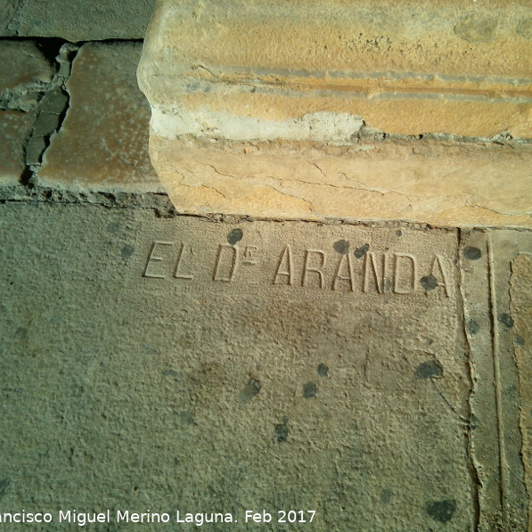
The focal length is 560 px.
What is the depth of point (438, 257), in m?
0.79
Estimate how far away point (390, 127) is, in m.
0.67
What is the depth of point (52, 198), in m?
0.86
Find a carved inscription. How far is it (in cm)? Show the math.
Location: (306, 267)
Opposite edges: (148, 259), (447, 275)
Size in pixels = √((447 - 148)² + (275 - 259)²) = 299 px
Physical size ≈ 42.1 cm
Depth = focal length · physical size / size in pixels = 560 · 42.1 / 299 = 78.8 cm
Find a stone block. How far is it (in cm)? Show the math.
Location: (102, 126)
Opposite edges: (95, 190), (111, 44)
Size in pixels = √((111 - 95)² + (190 - 44)²) = 147 px
Physical size ≈ 24.1 cm
Depth = focal length · physical size / size in pixels = 560 · 24.1 / 147 = 91.8 cm
